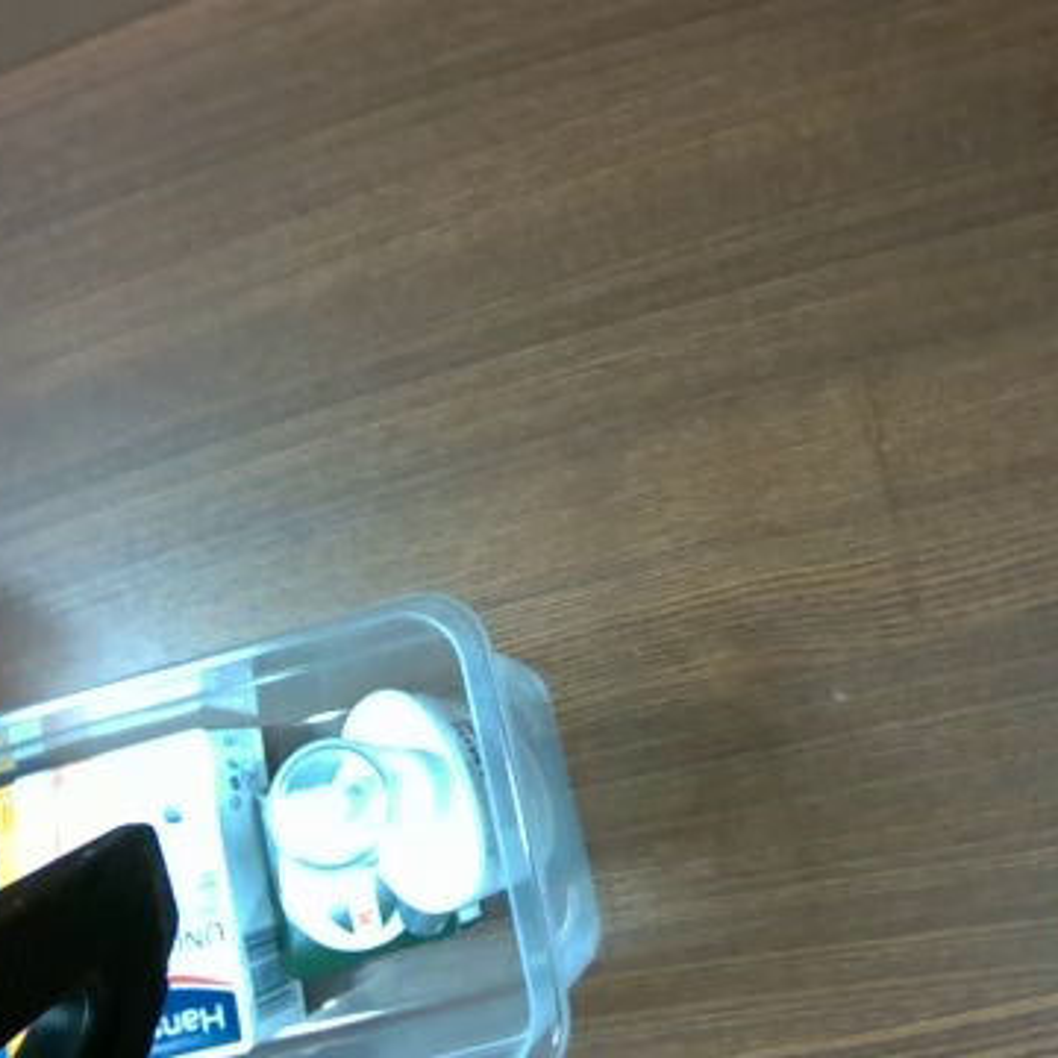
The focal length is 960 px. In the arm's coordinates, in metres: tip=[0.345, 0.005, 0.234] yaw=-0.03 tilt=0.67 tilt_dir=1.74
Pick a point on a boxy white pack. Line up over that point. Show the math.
Boxy white pack: pixel (180, 783)
Going straight down, the gripper lands at: (766, 786)
Error right in the picture: about -0.196 m
Error up in the picture: about 0.000 m
Picture right, in the arm's axes = (cos(yaw), sin(yaw)) = (cos(-0.03), sin(-0.03)) = (1.000, -0.030)
Picture up, in the arm's axes = (-sin(yaw), cos(yaw)) = (0.030, 1.000)
Move = error right * picture right + error up * picture up = -0.196 * (1.000, -0.030) + 0.000 * (0.030, 1.000) = (-0.196, 0.006) m
Target = tip + move = (0.345, 0.005) + (-0.196, 0.006) = (0.149, 0.011) m
Length of the move = sqrt((-0.196)^2 + 0.006^2) = 0.196 m
Lined up before moving (within 0.02 m)? 0.196 >= 0.02, so no
